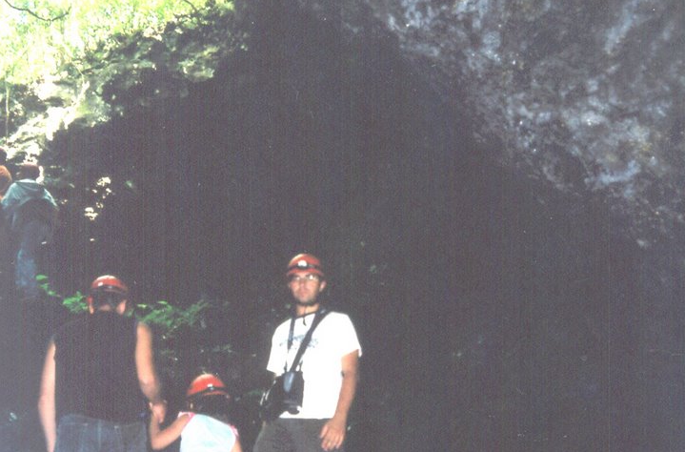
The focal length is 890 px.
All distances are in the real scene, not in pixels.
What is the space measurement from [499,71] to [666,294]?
4.94 feet

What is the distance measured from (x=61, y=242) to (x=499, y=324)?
2.95 m

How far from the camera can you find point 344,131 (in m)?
6.32

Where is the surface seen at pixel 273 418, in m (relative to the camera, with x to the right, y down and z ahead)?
(-0.33, 0.91, 4.18)

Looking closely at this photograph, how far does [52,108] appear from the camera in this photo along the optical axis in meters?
6.49

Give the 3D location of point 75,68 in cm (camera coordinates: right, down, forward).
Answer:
(-199, -118, 662)

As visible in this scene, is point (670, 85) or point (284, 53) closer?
point (670, 85)

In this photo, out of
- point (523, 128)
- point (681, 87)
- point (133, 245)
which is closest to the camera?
point (681, 87)

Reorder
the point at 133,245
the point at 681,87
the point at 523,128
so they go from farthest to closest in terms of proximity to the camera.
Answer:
the point at 133,245 → the point at 523,128 → the point at 681,87

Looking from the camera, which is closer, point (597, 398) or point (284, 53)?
point (597, 398)

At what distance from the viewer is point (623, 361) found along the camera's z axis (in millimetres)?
5293

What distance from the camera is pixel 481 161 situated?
577cm

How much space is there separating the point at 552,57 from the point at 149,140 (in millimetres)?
3051

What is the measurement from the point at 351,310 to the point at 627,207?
2065mm

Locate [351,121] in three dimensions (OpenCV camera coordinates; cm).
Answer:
(6, -74, 634)

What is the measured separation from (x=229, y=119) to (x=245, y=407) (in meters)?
2.13

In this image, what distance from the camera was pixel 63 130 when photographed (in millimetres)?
6358

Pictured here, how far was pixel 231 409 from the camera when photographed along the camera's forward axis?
17.6ft

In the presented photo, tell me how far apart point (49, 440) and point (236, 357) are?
1798mm

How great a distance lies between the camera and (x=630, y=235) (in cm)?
479

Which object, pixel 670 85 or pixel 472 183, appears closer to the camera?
pixel 670 85

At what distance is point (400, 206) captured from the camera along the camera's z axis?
6198 millimetres

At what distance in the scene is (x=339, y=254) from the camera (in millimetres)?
6081
